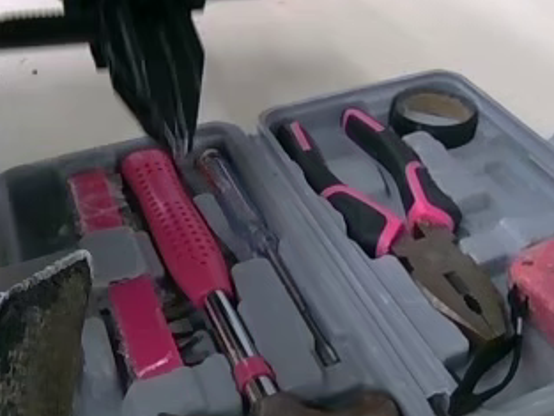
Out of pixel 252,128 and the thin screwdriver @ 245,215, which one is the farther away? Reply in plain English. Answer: Pixel 252,128 lies farther out.
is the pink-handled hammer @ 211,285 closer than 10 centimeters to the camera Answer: no
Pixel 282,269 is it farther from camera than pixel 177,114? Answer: yes
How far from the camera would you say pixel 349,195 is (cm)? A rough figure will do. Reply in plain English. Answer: The depth is 29 centimeters.
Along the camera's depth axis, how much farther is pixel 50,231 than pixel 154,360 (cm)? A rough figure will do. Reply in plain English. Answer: Roughly 6 centimeters.
